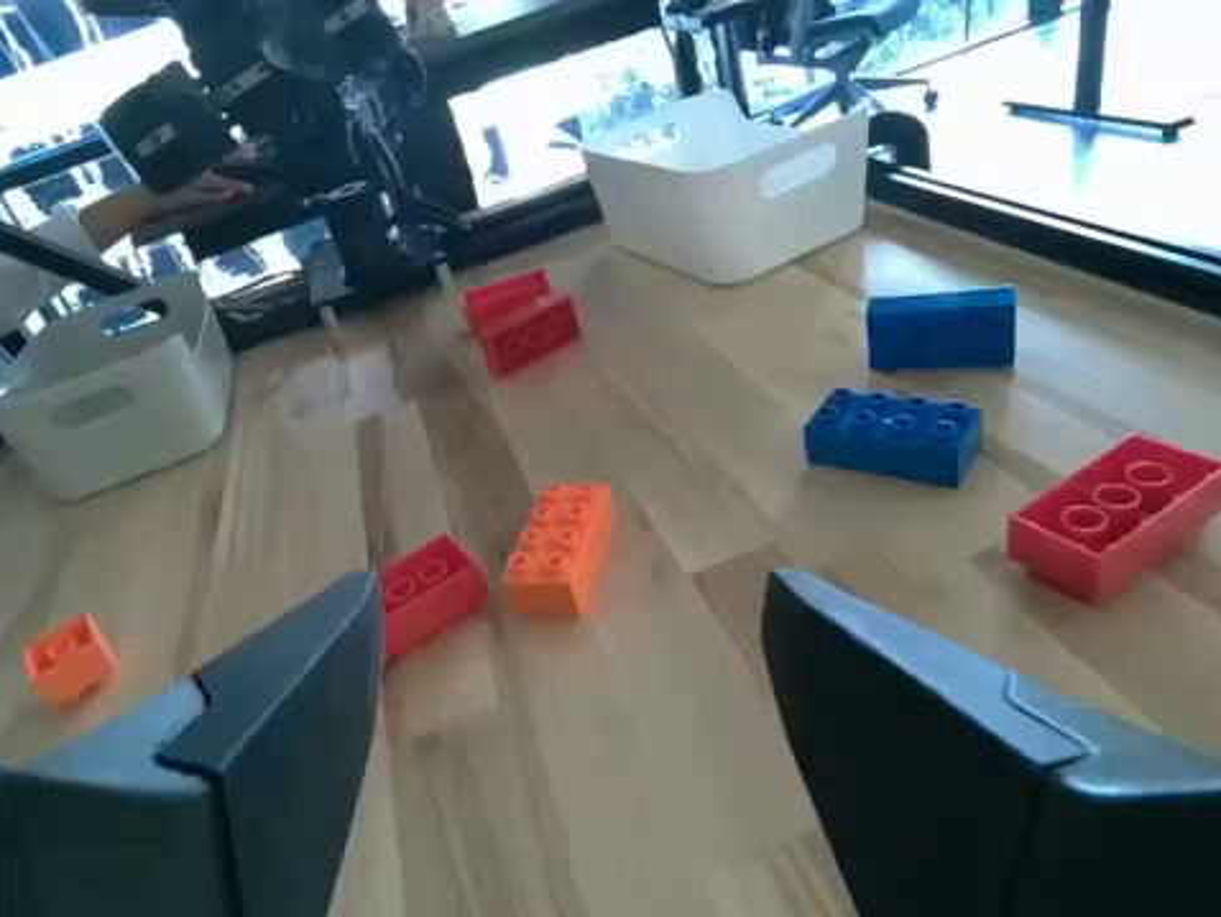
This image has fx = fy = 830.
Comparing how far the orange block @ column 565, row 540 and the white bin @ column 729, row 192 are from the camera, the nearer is the orange block.
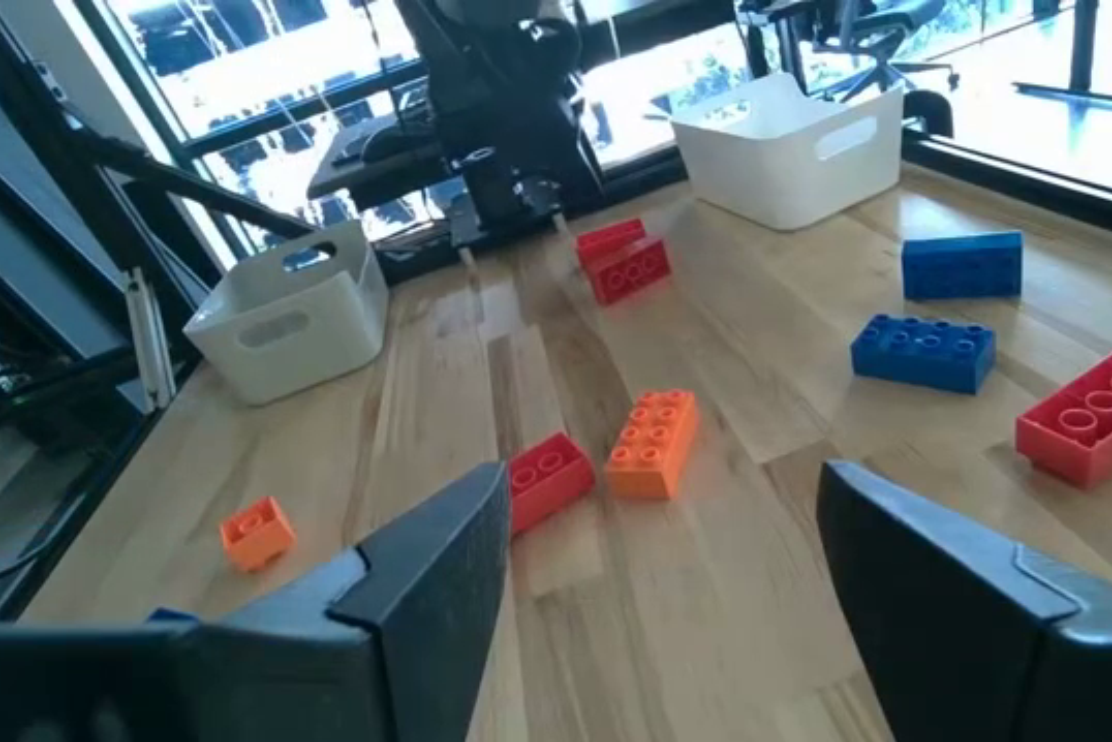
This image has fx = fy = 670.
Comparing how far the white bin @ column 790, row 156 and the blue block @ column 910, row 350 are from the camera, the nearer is the blue block.
